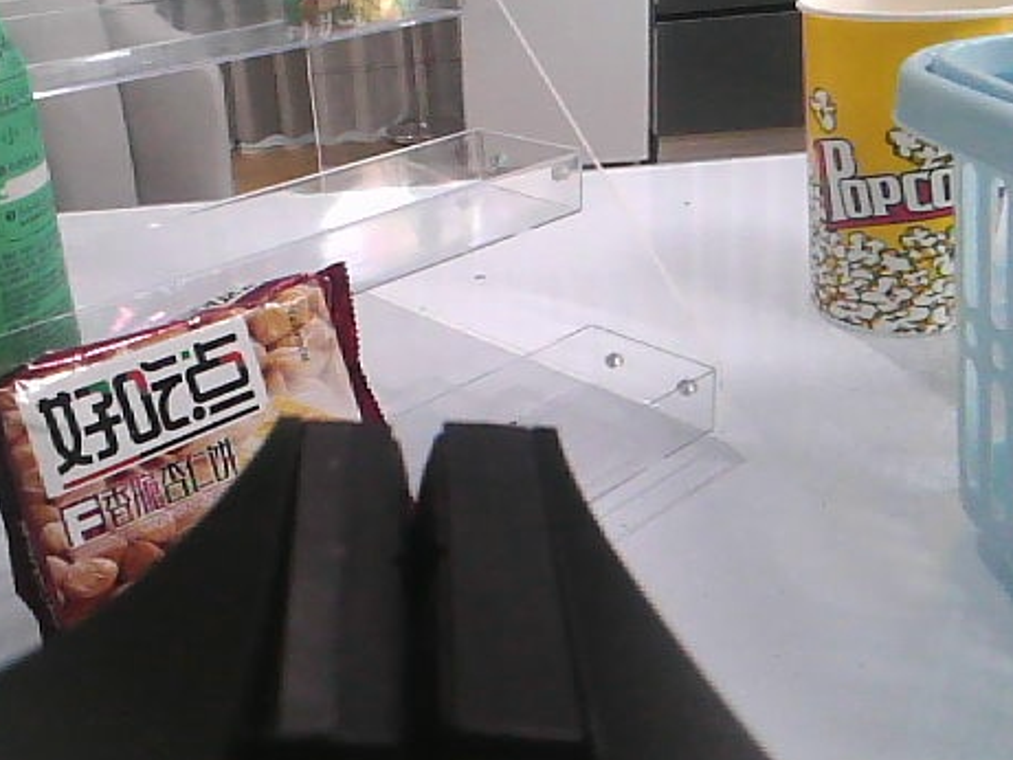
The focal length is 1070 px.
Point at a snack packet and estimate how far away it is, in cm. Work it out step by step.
Location: (104, 444)
Endpoints: (1, 511), (364, 377)
Span in the image = sqrt((364 - 1)^2 + (511 - 377)^2) = 387 px
Actual span: about 13.2 cm
Distance from the camera = focal length * actual span / span in the image = 1070 * 13.2 / 387 = 36.5 cm
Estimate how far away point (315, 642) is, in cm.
7.8
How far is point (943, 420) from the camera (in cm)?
50.7
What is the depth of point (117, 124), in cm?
164.4
